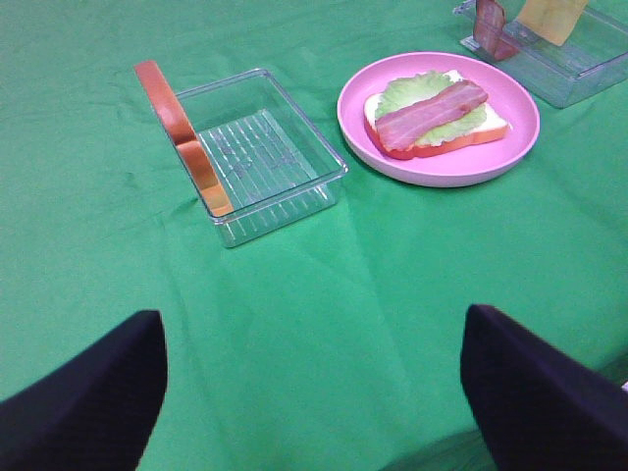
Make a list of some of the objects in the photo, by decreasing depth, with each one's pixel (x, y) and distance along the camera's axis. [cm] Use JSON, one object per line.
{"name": "clear plastic basket", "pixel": [594, 59], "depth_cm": 62.5}
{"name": "bacon strip", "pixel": [491, 17], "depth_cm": 58.7}
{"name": "green lettuce leaf", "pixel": [401, 92], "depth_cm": 53.0}
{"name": "clear plastic basket", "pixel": [274, 170], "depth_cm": 50.7}
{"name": "white bread slice", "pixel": [495, 127], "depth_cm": 50.5}
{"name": "pink plate", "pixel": [473, 165], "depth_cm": 49.8}
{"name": "bacon strip", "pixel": [399, 130], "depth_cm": 49.6}

